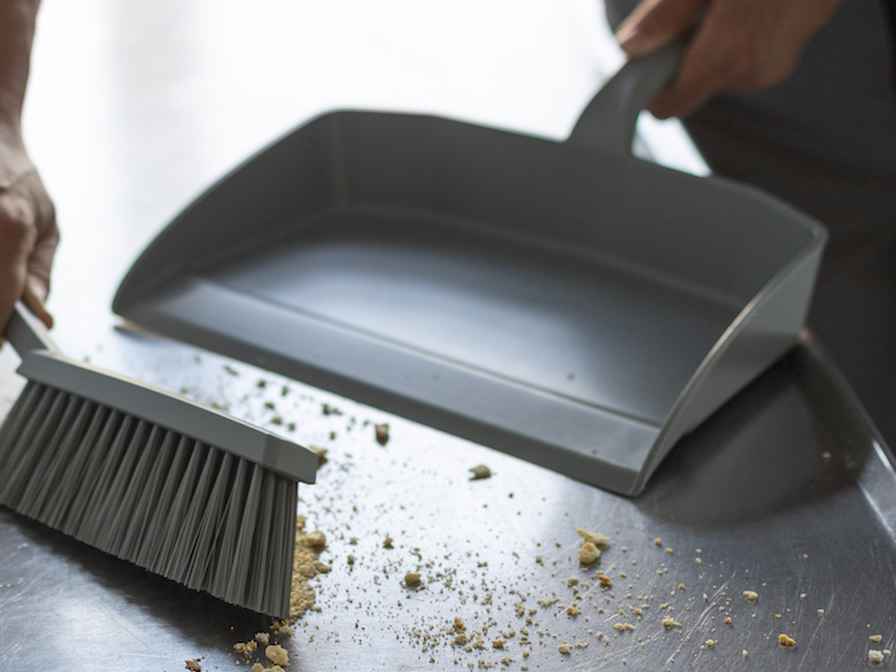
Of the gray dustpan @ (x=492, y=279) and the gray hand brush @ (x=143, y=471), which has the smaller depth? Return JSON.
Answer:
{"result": "gray hand brush"}
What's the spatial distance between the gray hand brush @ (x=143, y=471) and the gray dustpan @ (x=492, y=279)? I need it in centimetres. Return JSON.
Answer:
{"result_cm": 24}
